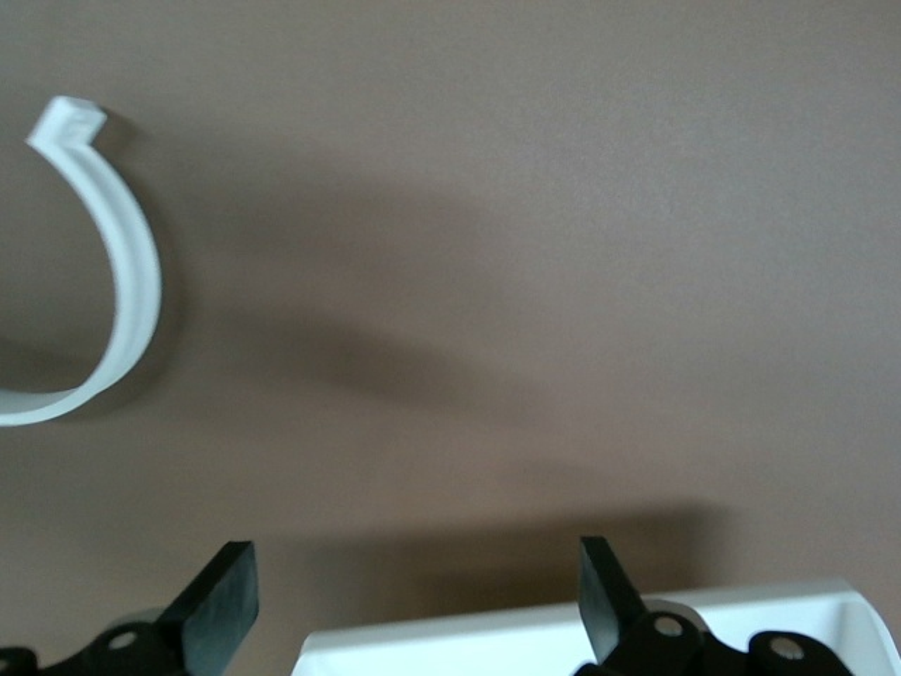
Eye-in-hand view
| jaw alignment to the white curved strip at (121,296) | Left 5.8 in, then up 3.0 in |
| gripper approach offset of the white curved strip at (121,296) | 3.9 in |
